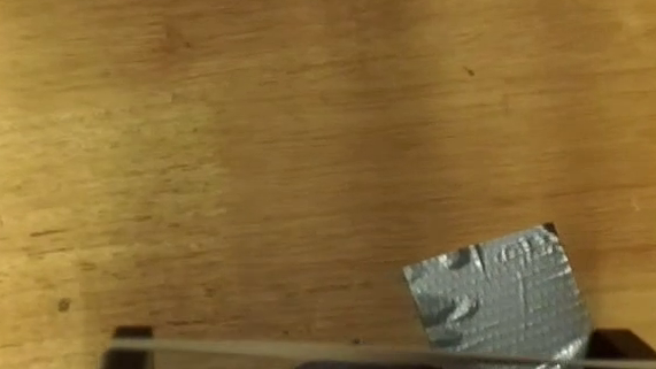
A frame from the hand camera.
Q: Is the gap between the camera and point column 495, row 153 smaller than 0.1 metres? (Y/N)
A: N
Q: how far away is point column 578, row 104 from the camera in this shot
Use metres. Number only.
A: 0.283
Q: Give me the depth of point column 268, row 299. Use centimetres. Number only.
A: 26.3
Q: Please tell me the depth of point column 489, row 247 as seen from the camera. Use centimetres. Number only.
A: 27.1
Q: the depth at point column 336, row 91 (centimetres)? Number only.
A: 27.8
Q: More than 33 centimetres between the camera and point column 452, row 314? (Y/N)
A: N
